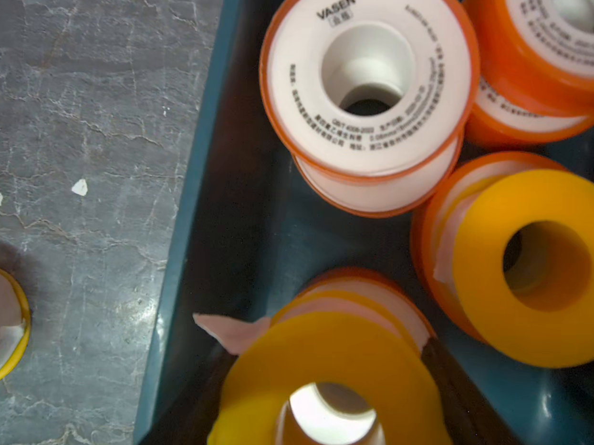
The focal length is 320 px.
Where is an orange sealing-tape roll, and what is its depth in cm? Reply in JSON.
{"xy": [368, 60], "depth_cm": 12.0}
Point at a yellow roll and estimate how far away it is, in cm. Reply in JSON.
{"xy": [556, 312], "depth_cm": 10.1}
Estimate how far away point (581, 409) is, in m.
0.13
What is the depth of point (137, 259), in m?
0.17
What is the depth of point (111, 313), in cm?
16.3
